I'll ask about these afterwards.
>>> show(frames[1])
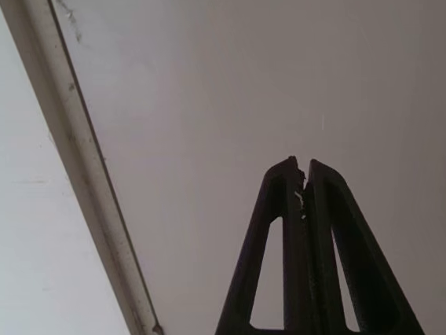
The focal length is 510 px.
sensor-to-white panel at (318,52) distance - 51.1 cm.
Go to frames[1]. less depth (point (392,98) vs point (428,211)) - Point (392,98).
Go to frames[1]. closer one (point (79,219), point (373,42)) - Point (373,42).
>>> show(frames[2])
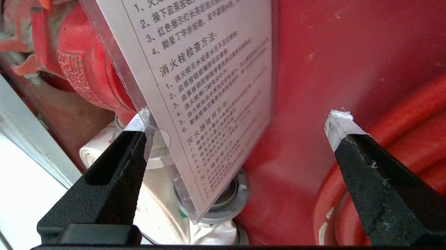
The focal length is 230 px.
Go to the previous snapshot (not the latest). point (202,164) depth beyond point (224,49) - 8.9 cm.
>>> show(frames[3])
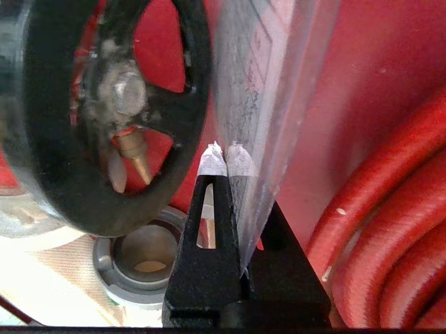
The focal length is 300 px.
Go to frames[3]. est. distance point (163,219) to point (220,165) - 19.9 cm.
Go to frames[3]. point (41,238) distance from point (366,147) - 21.2 cm.
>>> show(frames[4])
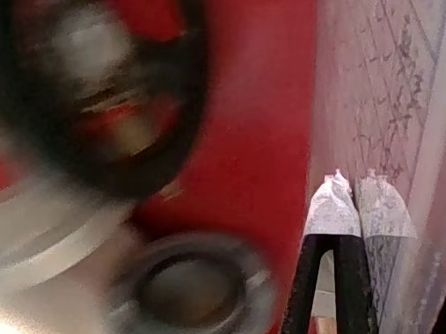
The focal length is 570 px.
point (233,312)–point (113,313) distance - 7.2 cm.
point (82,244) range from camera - 28.1 cm.
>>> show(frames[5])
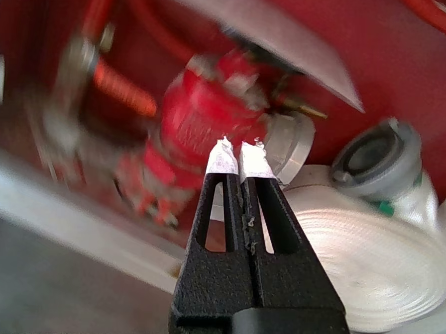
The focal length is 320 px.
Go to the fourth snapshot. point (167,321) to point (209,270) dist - 4.3 cm.
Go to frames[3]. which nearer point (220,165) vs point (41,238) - Point (220,165).
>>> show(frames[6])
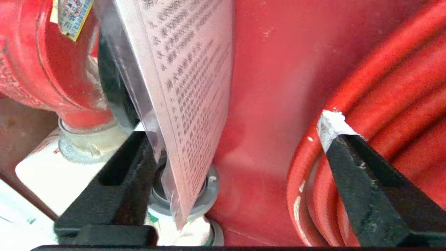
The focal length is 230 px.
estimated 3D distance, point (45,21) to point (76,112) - 8.0 cm.
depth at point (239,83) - 23.0 cm.
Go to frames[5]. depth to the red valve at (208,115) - 31.0 cm.
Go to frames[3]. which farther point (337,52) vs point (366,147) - Point (366,147).
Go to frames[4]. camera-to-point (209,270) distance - 37.0 cm.
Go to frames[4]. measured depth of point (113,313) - 35.1 cm.
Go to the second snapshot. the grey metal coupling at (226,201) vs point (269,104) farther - The grey metal coupling at (226,201).
